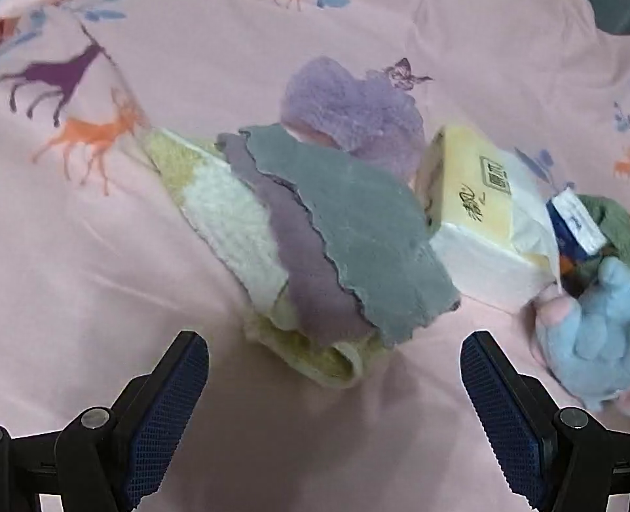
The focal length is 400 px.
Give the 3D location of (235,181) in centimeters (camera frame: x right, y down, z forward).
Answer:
(-3.5, -3.2, 17.2)

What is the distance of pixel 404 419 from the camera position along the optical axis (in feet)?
0.590

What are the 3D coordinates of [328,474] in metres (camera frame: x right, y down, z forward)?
(0.005, 0.092, 0.153)

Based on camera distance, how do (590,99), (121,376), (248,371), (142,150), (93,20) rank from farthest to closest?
(590,99) → (93,20) → (142,150) → (248,371) → (121,376)

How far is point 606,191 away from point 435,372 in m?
0.473

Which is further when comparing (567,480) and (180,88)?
(180,88)

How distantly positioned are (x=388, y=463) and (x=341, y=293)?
8.3 cm

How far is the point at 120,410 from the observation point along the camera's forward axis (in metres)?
0.077

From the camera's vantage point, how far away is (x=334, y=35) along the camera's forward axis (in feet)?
1.311

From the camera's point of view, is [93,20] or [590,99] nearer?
[93,20]

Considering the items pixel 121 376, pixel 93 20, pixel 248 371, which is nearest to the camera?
pixel 121 376

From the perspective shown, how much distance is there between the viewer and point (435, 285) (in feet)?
0.684

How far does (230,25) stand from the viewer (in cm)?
33.6

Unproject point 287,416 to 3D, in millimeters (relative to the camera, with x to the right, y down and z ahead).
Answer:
(-12, 68, 162)

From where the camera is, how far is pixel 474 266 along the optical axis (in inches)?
8.87

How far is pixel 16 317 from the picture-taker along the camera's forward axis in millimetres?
137

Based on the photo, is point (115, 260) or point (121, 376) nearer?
point (121, 376)

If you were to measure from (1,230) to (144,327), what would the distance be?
0.089 meters

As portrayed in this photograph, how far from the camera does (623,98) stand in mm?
504

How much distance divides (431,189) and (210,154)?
0.473 ft

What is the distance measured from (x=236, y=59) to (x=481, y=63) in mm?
370

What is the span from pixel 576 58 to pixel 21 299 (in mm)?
729

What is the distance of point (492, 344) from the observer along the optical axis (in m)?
0.101
